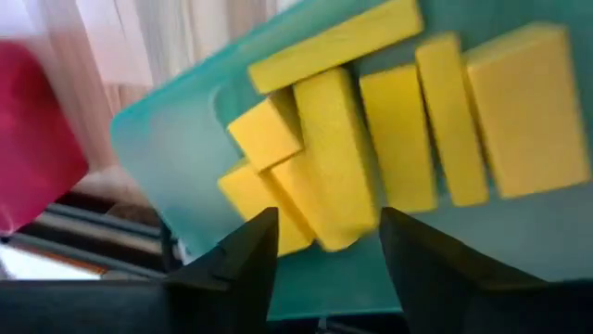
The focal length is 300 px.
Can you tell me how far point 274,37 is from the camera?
144 millimetres

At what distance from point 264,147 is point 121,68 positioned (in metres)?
0.130

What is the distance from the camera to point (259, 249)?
8.0 cm

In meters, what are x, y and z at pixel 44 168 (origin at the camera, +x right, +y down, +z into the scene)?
(-0.190, -0.001, 0.221)

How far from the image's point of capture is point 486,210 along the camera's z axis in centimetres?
16.7

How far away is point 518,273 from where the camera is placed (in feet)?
0.203

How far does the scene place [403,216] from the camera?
0.096 metres

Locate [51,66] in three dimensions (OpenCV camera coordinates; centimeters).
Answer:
(-17.7, -7.4, 21.3)

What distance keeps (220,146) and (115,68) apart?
9.7 cm

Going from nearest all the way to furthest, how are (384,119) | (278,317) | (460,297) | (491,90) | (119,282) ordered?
(119,282), (460,297), (491,90), (384,119), (278,317)

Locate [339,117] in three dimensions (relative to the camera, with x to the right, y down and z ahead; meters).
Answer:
(0.017, -0.022, 0.123)

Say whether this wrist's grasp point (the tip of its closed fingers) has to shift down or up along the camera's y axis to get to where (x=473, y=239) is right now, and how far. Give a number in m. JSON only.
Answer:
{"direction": "down", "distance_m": 0.022}

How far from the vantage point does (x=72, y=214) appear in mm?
290

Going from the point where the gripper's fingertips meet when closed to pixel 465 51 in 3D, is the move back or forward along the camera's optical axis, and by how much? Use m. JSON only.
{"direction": "forward", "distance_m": 0.020}

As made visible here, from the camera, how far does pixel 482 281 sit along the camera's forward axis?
5.7cm

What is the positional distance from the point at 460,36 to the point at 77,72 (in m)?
0.240

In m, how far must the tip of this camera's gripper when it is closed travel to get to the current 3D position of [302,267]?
0.105

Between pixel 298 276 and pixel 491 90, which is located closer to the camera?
pixel 491 90

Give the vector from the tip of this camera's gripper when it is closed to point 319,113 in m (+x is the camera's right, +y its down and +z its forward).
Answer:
(-0.002, -0.042, 0.015)

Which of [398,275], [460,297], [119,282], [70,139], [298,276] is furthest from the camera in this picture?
[70,139]

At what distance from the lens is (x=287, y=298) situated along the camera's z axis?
186 mm

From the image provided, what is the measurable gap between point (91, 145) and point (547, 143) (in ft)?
0.968

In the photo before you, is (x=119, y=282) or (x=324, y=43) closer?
(x=119, y=282)

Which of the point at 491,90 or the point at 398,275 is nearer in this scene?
the point at 398,275

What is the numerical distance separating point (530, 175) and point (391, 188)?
0.056 meters

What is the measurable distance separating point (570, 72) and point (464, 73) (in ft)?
0.106

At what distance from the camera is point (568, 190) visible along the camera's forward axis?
152 mm
